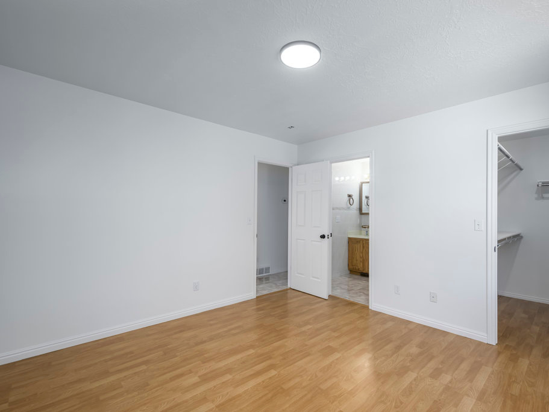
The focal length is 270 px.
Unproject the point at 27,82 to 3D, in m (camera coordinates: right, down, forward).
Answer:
(-2.22, -1.11, 2.48)

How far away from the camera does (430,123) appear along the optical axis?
10.2ft

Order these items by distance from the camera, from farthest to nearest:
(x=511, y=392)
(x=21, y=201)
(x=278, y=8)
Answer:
(x=21, y=201), (x=511, y=392), (x=278, y=8)

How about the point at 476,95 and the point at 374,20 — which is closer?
the point at 374,20

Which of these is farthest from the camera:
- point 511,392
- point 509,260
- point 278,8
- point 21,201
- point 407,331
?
point 509,260

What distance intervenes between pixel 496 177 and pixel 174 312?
392 cm

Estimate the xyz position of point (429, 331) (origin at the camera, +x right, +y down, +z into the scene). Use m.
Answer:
(1.74, 1.41, 2.92)

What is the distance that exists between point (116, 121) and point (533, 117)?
4.21 metres

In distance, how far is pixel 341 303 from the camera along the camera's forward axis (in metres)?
3.83

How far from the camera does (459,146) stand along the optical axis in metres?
2.89

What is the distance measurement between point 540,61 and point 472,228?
158 centimetres

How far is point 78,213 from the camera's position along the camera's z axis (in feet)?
8.88

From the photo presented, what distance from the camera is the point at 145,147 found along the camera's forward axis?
3.15m

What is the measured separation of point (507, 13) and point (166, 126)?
3251mm

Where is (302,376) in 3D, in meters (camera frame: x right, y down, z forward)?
(0.23, 1.38, 2.14)

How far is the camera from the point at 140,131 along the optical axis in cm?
312

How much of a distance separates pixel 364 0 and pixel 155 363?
3.11 metres

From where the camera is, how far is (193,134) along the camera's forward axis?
3.53 m

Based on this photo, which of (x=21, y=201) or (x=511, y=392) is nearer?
(x=511, y=392)

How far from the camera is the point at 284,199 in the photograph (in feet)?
19.2

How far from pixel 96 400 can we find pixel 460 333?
3.39m

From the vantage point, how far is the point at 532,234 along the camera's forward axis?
3924 millimetres

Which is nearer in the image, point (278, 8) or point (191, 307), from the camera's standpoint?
point (278, 8)
